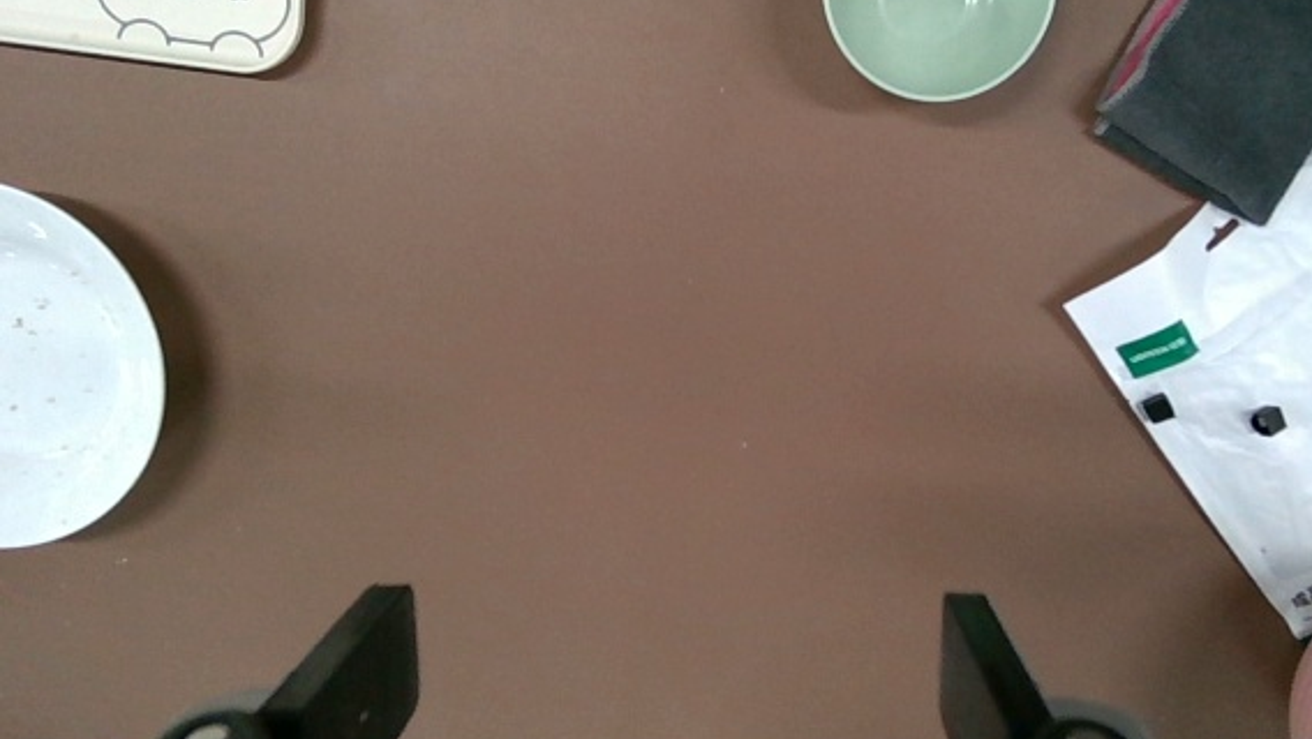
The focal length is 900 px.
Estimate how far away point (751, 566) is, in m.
0.56
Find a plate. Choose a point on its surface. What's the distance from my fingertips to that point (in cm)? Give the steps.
Where the fingertips would meet: pixel (686, 613), depth: about 16.4 cm
Plate: pixel (79, 340), depth: about 54.7 cm
Ahead = object depth - fingertip depth = 54.7 - 16.4 = 38.3 cm
Right of the fingertips: about -40.1 cm
Down from the fingertips: about -2.7 cm
Total distance = sqrt(ahead^2 + right^2 + down^2) = sqrt(38.3^2 + (-40.1)^2 + (-2.7)^2) = 55.5 cm
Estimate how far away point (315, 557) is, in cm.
57.2
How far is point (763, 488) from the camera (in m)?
0.56
